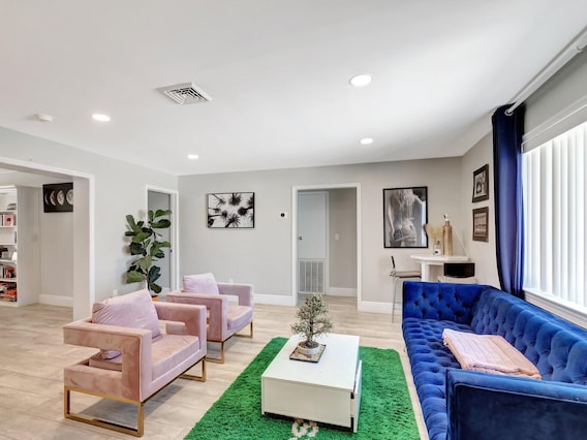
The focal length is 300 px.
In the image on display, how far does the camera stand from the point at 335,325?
418 centimetres

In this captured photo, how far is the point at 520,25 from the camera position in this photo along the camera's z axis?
5.26 feet

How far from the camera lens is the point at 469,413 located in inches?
46.7

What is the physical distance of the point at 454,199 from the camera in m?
4.59

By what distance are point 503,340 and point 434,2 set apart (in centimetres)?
217

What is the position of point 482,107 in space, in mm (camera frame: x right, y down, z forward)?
(1657, -988, 2700)

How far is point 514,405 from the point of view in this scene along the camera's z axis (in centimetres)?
116

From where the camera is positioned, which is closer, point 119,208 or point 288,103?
point 288,103

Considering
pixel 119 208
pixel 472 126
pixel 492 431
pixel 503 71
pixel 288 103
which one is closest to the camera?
pixel 492 431

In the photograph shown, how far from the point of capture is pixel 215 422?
6.62 feet

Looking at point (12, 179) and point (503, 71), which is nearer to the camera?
point (503, 71)

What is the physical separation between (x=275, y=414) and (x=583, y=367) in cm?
176

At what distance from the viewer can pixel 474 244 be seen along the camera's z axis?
12.9ft

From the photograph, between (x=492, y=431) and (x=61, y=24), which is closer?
(x=492, y=431)

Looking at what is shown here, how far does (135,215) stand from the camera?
481cm

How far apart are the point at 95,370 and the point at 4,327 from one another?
3312 millimetres

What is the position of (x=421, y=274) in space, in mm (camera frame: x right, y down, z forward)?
(1809, 774, 4325)

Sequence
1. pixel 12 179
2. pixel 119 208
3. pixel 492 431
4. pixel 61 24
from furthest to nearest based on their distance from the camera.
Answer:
pixel 12 179 > pixel 119 208 > pixel 61 24 > pixel 492 431

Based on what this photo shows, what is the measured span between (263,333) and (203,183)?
3204 millimetres

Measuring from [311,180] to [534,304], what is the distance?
3.42 metres

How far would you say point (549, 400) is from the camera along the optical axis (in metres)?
1.14

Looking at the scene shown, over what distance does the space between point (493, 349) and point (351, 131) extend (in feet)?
7.65

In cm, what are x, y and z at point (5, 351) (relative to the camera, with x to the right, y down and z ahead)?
(-318, 145, 315)
